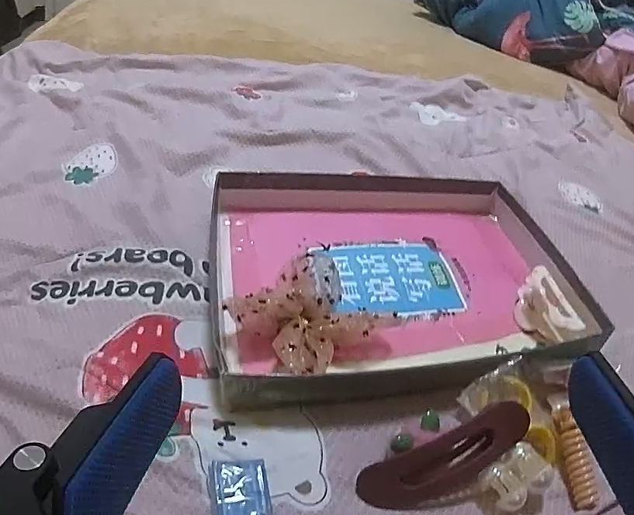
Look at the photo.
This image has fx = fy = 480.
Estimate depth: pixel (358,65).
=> 0.869 m
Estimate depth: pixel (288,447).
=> 0.272 m
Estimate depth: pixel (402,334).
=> 0.356 m
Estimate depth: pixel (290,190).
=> 0.455 m
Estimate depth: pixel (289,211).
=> 0.461 m
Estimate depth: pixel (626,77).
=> 0.958 m
